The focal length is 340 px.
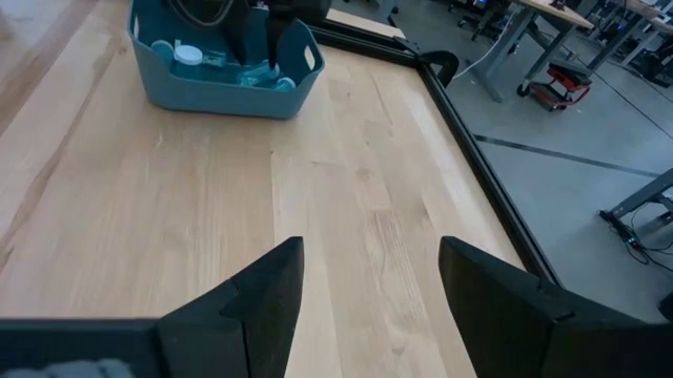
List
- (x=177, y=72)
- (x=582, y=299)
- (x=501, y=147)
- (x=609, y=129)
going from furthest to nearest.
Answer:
1. (x=609, y=129)
2. (x=501, y=147)
3. (x=177, y=72)
4. (x=582, y=299)

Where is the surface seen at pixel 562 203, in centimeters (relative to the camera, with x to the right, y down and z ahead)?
(147.8, 8.2, 222.1)

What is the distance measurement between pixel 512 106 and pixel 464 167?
2.980 metres

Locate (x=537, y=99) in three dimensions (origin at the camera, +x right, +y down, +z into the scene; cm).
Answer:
(198.5, -91.0, 334.4)

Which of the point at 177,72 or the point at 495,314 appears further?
the point at 177,72

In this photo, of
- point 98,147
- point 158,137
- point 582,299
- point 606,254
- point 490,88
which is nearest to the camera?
point 582,299

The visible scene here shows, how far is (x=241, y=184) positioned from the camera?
1.131ft

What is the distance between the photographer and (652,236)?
226.6 centimetres

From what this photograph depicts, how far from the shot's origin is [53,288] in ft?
0.758

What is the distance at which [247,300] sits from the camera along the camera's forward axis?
0.064m

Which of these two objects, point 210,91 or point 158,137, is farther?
point 210,91

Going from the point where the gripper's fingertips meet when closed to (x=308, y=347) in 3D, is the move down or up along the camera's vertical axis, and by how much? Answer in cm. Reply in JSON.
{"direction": "down", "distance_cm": 10.3}

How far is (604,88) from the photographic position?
14.389 ft

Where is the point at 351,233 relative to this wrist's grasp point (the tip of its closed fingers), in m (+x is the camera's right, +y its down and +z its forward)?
(0.004, 0.026, 0.241)

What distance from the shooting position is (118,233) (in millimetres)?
270

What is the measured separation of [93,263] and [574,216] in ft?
8.412

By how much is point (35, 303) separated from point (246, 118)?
0.878ft

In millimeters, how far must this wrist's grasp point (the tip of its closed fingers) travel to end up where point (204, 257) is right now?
214

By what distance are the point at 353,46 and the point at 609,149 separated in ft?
11.556

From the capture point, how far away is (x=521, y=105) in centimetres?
312.4

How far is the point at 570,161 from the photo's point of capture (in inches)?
105.59

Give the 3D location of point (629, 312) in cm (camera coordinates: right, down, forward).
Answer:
(150.4, 62.9, 173.5)

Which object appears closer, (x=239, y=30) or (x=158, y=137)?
(x=158, y=137)

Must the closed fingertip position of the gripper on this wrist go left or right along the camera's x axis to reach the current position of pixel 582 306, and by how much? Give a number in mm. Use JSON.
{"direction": "right", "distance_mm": 34}

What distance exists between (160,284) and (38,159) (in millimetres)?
160

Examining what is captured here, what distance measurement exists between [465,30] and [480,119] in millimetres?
1931

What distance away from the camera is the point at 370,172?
42.4 centimetres
